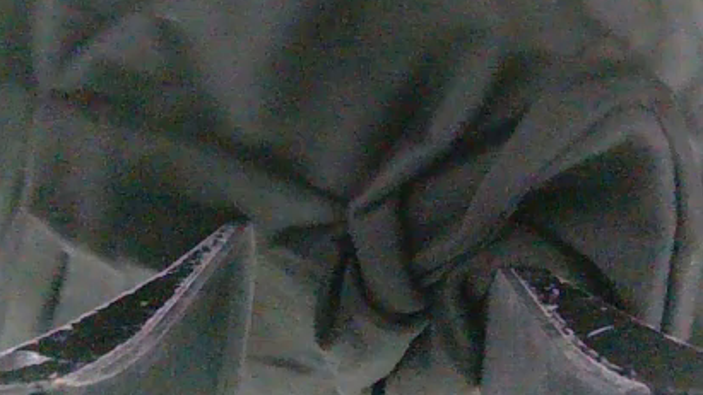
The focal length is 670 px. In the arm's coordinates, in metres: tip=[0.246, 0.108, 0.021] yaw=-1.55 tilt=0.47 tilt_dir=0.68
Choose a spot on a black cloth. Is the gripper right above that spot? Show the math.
Black cloth: at (443, 14)
Going straight down, the gripper lands at: (348, 222)
Gap right in the picture ~ 0.017 m
Gap up in the picture ~ 0.046 m
Picture right, in the arm's axes = (cos(yaw), sin(yaw)) = (cos(-1.55), sin(-1.55)) = (0.021, -1.000)
Picture up, in the arm's axes = (-sin(yaw), cos(yaw)) = (1.000, 0.021)
Move = gap right * picture right + gap up * picture up = 0.017 * (0.021, -1.000) + 0.046 * (1.000, 0.021) = (0.046, -0.016) m
Target = tip + move = (0.246, 0.108) + (0.046, -0.016) = (0.292, 0.092) m
Length of the move = sqrt(0.046**2 + (-0.016)**2) = 0.049 m
Lined up (within 0.02 m)? 0.049 >= 0.02, so no
